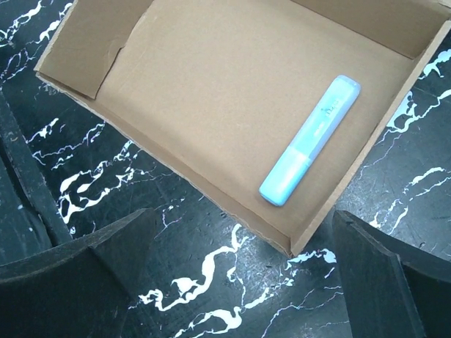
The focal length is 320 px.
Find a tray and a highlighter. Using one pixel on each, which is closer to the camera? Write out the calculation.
Tray: pixel (226, 81), depth ≈ 29.0 cm
Highlighter: pixel (310, 140), depth ≈ 25.2 cm
Comparison: 25.2 < 29.0
Answer: highlighter
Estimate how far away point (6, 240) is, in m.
0.326
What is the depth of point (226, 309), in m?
0.270
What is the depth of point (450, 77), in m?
0.253
